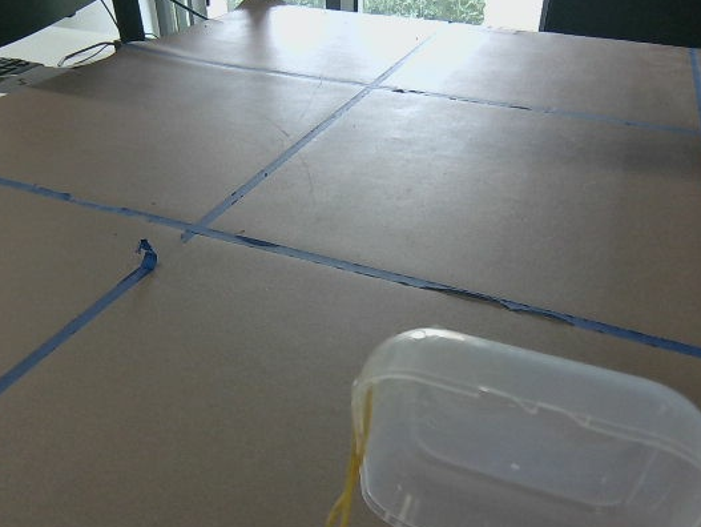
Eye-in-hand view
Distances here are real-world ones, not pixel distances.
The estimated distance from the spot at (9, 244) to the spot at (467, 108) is 20.7 inches.
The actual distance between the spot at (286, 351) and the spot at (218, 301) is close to 2.9 inches.
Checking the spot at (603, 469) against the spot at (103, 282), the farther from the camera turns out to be the spot at (103, 282).
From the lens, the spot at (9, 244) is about 19.1 inches away.
